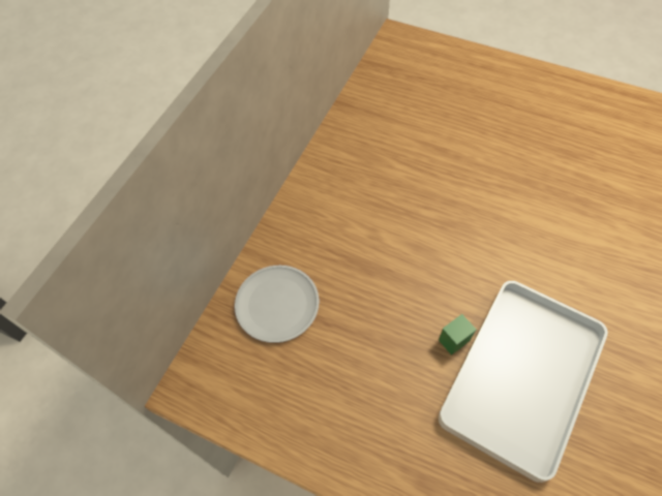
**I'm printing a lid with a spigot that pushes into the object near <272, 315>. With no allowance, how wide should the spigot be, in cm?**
13.2 centimeters.

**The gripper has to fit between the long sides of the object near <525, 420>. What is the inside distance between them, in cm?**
16.4 centimeters.

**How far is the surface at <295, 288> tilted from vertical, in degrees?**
89 deg.

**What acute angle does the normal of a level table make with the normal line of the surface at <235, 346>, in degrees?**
0 deg.

